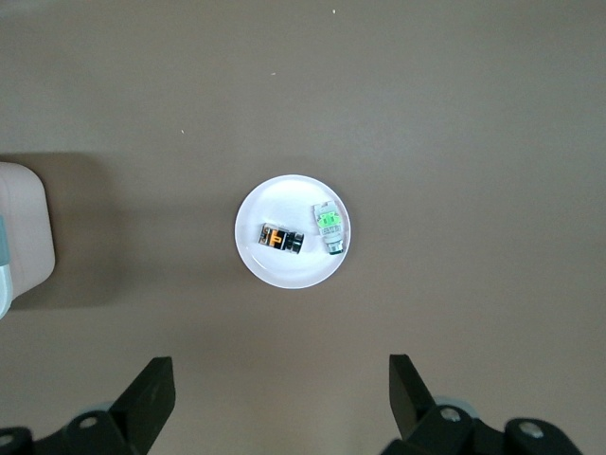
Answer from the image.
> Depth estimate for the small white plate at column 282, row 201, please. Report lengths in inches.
about 23 in
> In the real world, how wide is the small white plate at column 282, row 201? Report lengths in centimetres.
about 19 cm
